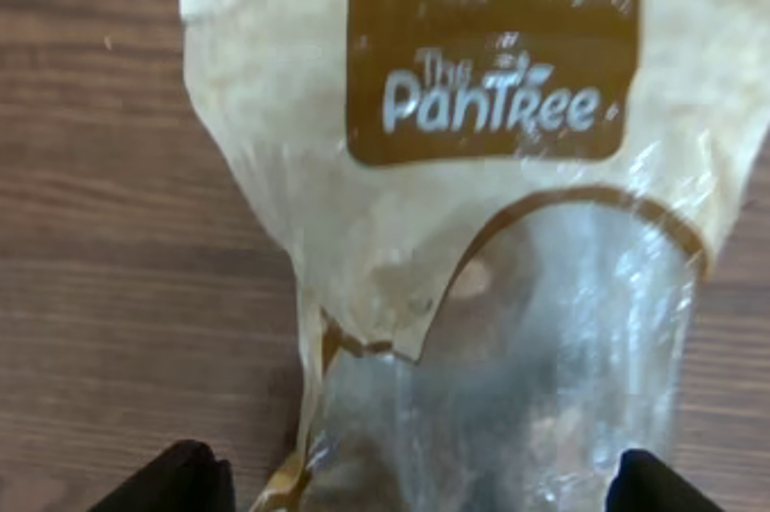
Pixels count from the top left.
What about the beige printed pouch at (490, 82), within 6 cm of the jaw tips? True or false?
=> False
